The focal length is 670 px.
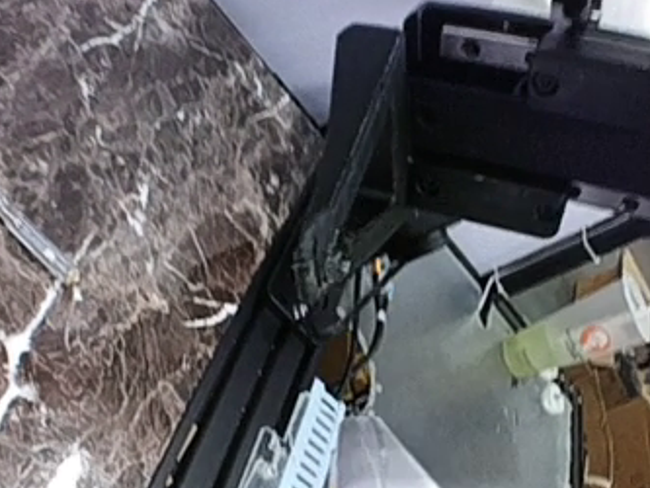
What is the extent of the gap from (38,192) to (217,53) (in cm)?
26.3

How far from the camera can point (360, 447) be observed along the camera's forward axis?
0.085m

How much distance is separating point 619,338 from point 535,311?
11.0cm

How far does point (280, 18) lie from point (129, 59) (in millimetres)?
243

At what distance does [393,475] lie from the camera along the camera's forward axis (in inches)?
3.17

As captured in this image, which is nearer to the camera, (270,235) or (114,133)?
(114,133)

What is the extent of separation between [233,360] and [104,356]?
106 millimetres

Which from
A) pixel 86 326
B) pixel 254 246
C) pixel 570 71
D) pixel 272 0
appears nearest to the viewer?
pixel 570 71

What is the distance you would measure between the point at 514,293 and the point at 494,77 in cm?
66.3

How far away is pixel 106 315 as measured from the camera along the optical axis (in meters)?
0.404

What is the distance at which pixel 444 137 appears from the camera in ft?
0.663

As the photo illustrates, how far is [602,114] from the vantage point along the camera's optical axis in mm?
171

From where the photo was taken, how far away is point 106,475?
1.169 ft

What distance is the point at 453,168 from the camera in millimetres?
203

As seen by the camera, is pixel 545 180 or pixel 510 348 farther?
pixel 510 348

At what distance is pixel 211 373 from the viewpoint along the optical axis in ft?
1.475

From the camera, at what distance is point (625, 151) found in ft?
0.589

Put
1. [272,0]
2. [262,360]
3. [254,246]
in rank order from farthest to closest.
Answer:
[272,0]
[254,246]
[262,360]

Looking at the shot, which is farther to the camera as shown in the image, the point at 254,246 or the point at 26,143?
the point at 254,246

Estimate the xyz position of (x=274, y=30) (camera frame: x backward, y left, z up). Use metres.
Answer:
(-0.711, 0.059, 0.233)

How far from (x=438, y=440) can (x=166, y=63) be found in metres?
0.424

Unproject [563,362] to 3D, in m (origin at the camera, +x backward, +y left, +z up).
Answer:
(-0.783, -0.292, -0.148)

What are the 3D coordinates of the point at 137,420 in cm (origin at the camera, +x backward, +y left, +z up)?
(-38.9, 11.5, -10.6)
